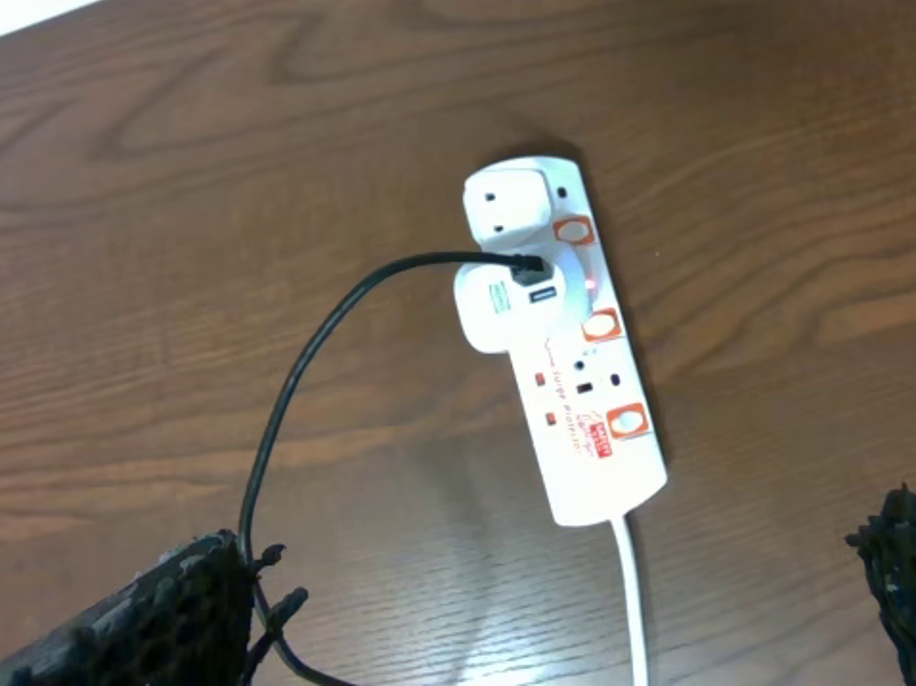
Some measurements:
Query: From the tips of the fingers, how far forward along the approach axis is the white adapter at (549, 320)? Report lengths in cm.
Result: 22 cm more.
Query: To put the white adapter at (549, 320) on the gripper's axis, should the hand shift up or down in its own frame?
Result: It's down.
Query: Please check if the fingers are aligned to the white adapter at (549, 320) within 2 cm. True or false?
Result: false
